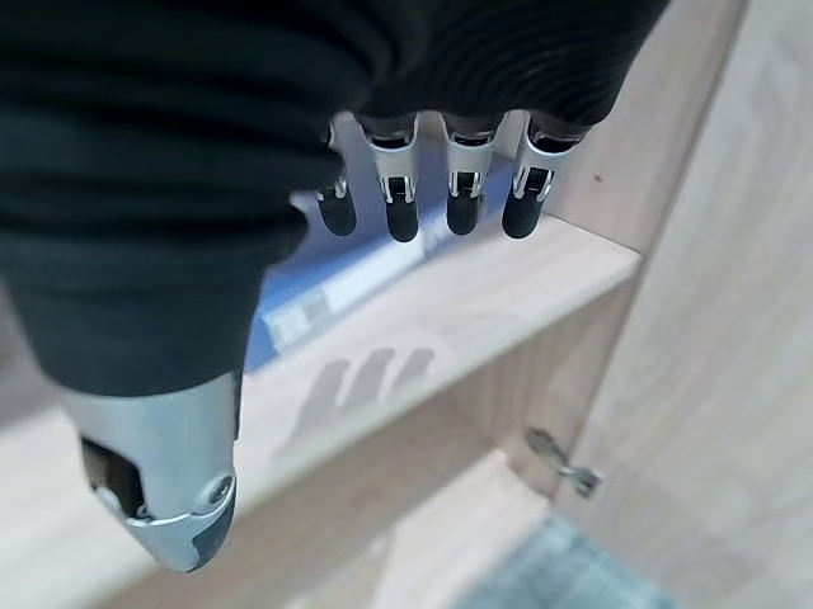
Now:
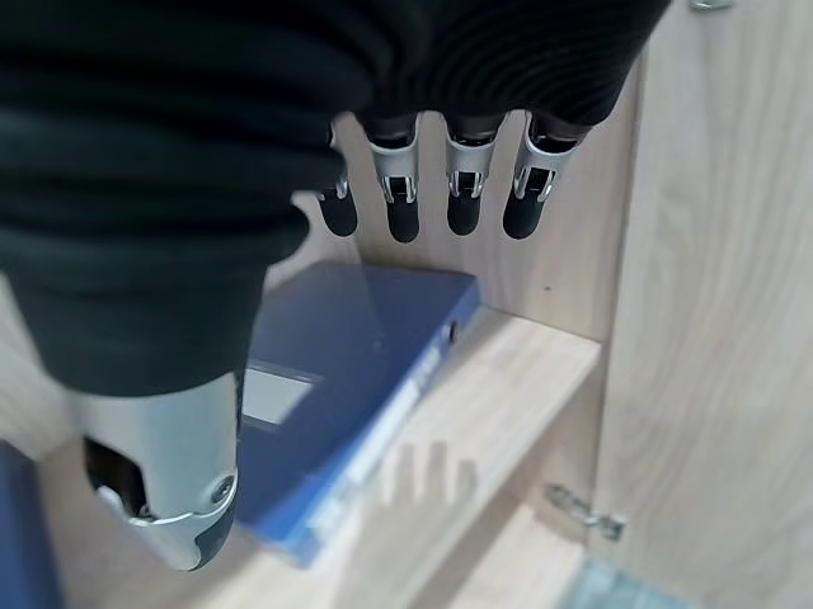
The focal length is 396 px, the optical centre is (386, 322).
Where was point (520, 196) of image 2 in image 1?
on the gripper
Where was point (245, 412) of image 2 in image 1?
hidden
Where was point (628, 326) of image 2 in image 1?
[678, 233]
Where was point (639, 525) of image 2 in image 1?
[616, 484]
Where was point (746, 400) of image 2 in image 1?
[791, 340]
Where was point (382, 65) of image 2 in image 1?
on the gripper
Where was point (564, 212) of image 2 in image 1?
[645, 72]
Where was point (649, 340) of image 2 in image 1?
[699, 253]
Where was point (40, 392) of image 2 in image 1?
hidden
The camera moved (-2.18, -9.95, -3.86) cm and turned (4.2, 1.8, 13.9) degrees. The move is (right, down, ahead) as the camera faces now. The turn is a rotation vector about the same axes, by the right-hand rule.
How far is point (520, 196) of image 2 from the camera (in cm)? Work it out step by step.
Match in image 1: it moves with the camera, so can't triangulate
Depth ≈ 15.0 cm
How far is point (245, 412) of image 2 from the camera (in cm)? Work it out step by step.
Match in image 1: hidden, so can't triangulate
Depth ≈ 34.8 cm
